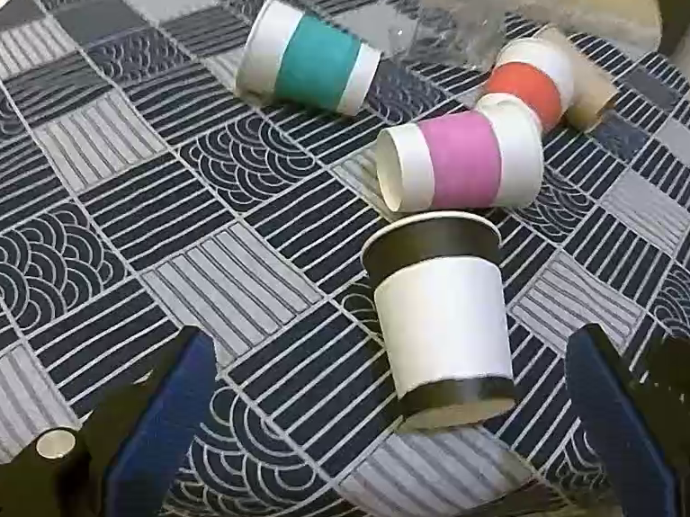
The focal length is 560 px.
Pick the black-and-white paper cup near (x=434, y=268) as your reference: is the teal-banded cup near (x=299, y=57) to the left or to the right in the frame? left
Is the teal-banded cup near (x=299, y=57) thinner than 8.2 cm in width? yes
On screen, must the black-and-white paper cup near (x=434, y=268) move down or up to reach the teal-banded cup near (x=299, y=57)? up
